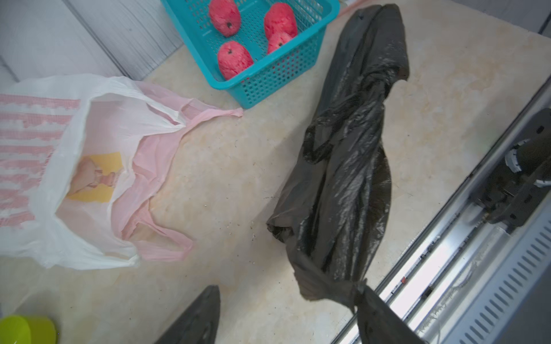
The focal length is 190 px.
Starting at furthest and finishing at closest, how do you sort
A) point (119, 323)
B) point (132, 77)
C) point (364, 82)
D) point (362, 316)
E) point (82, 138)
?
point (132, 77) > point (119, 323) > point (82, 138) > point (364, 82) > point (362, 316)

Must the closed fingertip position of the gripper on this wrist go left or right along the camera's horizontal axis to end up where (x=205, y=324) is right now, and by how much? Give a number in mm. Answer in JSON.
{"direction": "left", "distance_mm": 30}

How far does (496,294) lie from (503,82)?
343mm

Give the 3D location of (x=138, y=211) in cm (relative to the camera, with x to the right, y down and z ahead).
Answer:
(-26.5, 5.6, 35.9)

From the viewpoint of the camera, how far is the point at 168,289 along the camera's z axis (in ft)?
1.07

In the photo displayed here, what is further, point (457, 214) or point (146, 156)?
point (146, 156)

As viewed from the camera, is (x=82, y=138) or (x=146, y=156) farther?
(x=146, y=156)

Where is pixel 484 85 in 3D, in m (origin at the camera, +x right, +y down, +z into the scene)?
(0.373, -0.162, 0.353)

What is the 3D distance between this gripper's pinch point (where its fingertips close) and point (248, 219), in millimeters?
255

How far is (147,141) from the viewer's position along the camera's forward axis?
1.277 ft

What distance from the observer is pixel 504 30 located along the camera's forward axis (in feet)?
1.25

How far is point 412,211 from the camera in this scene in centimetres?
31.1

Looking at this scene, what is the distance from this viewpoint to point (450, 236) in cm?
29.3

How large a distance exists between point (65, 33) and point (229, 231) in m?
0.51

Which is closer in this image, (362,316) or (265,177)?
(362,316)

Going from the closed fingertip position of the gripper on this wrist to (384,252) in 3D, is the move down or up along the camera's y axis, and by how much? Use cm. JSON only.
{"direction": "down", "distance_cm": 5.6}

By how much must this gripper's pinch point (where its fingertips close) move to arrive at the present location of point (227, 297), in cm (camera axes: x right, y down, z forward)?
(-8.5, 12.8, 21.5)

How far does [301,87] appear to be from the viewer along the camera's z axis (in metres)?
0.41

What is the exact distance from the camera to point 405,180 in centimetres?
32.6

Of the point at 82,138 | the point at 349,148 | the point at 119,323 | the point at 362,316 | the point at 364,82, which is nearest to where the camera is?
the point at 362,316

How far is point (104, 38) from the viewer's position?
43.8 centimetres

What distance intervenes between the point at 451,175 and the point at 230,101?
436 millimetres

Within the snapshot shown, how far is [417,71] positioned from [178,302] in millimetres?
592

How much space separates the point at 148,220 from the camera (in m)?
0.36

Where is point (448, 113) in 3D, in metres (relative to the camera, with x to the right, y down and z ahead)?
(0.304, -0.113, 0.349)

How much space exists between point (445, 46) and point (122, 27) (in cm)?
70.8

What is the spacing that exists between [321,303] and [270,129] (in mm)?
300
